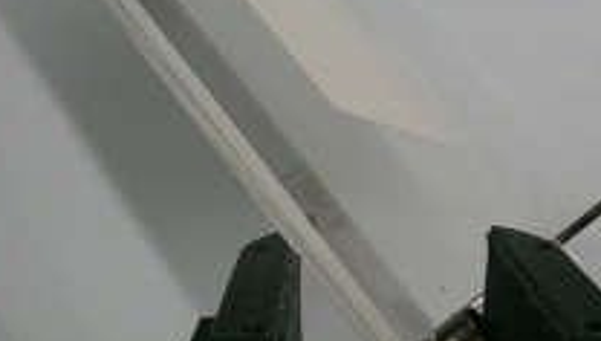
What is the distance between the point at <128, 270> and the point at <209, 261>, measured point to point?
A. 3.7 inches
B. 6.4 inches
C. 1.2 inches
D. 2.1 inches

C

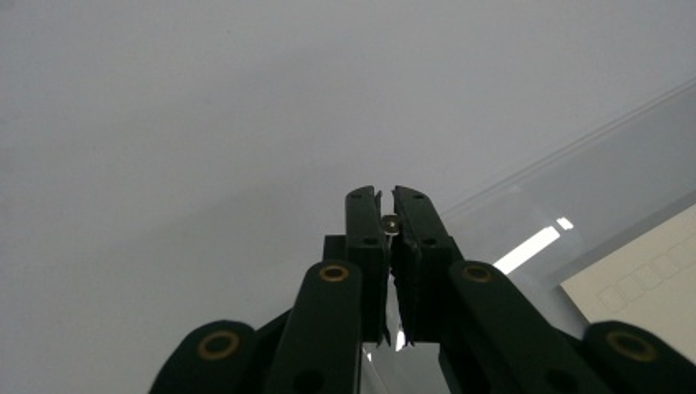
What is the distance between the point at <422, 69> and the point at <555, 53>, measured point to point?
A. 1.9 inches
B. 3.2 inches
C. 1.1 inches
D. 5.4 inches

B

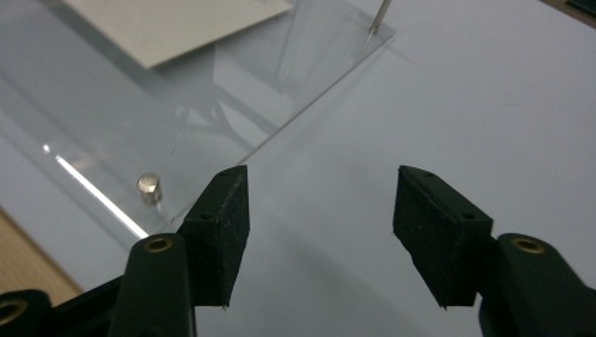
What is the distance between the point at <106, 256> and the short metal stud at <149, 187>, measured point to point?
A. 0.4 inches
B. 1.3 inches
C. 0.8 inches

B

